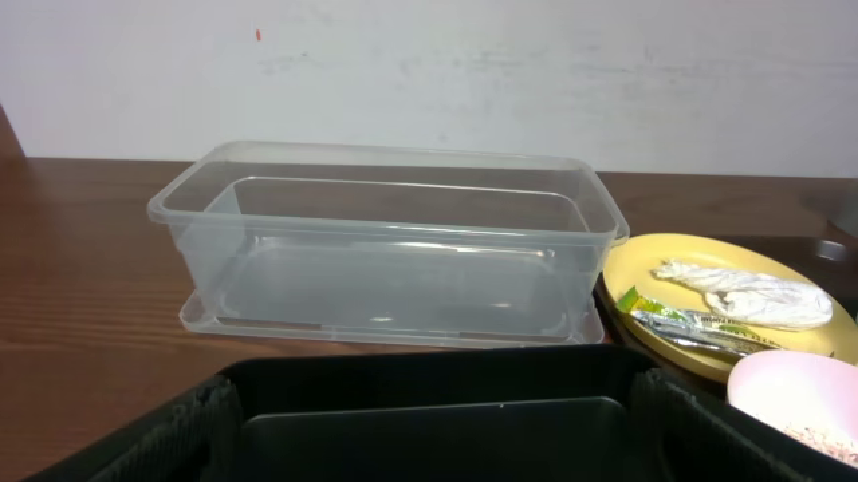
tool tip to the black tray at 526,414 along axis = 0.129 meters.
the black tray at 526,414 L/R = Right.
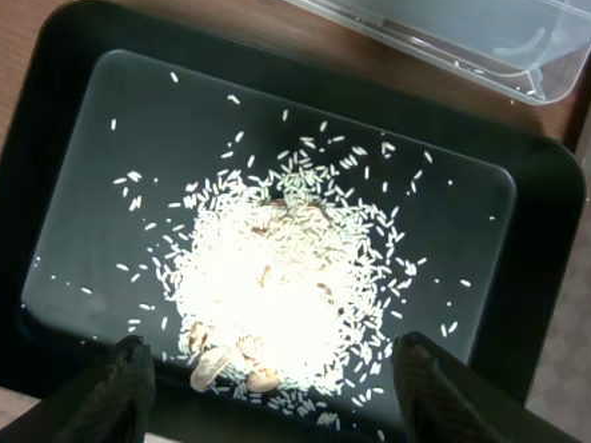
tool tip to the black tray at 488,215 along axis = 0.143 meters.
the black tray at 488,215 L/R = Right.
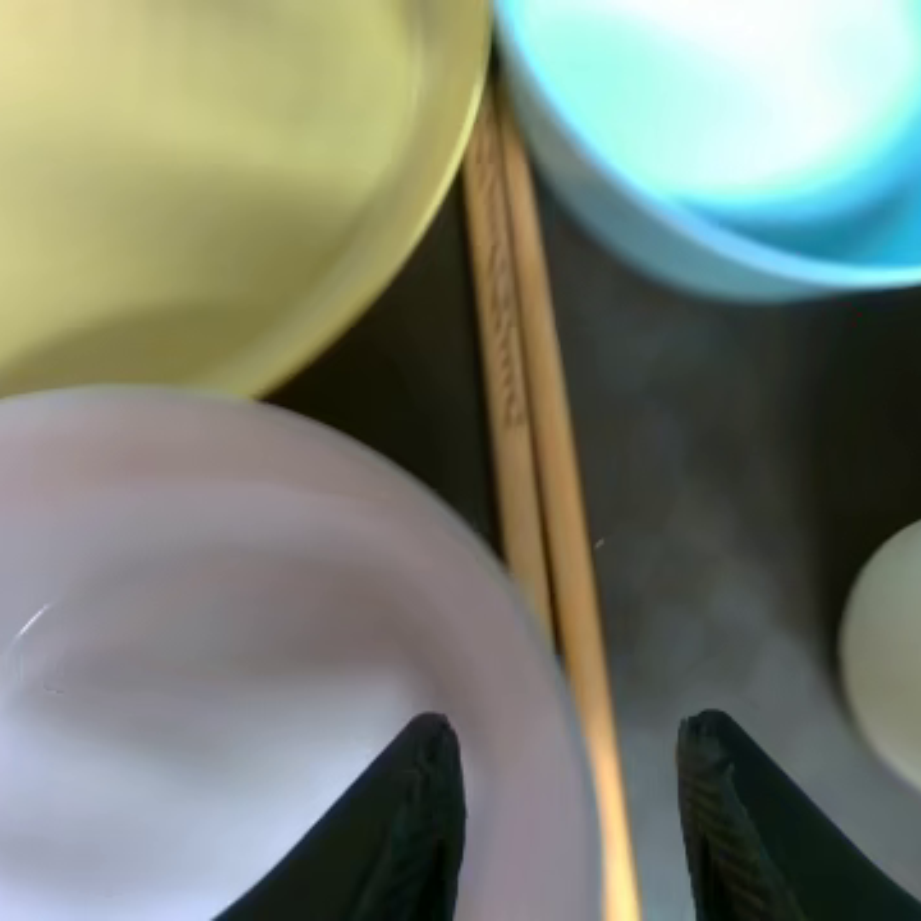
tool tip to the bowl at 802,149 along axis = 0.117 meters.
the bowl at 802,149 L/R = Right.
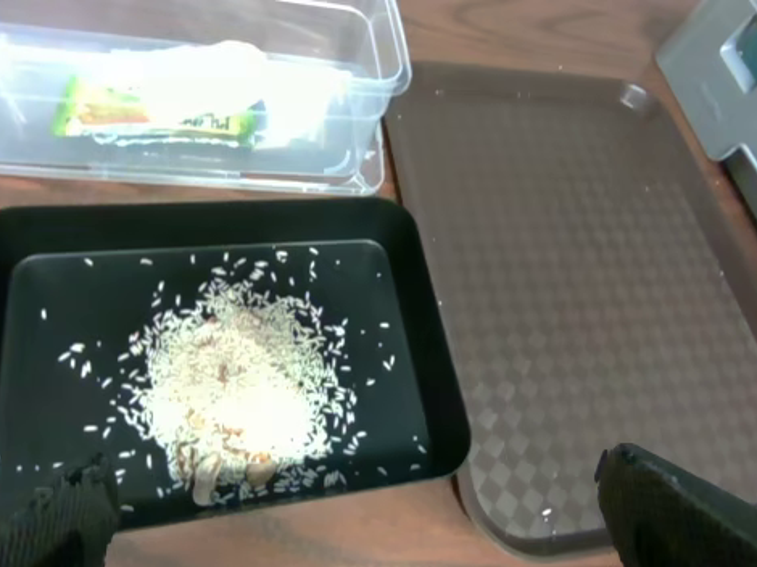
tool tip to the black tray at 18,401 along axis = 0.162 meters.
the black tray at 18,401 L/R = Left.
